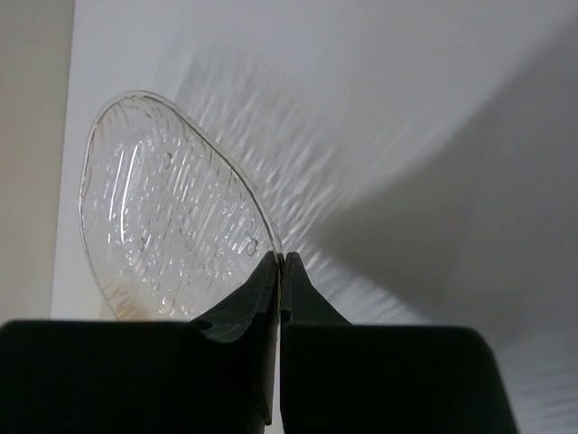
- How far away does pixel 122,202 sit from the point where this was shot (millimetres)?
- 218 millimetres
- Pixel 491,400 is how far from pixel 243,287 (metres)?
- 0.078 metres
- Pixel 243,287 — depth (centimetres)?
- 10.1 centimetres
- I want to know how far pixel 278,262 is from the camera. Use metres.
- 0.128 metres
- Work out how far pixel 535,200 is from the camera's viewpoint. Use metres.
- 0.097 metres
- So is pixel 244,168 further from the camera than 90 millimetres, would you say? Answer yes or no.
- Yes
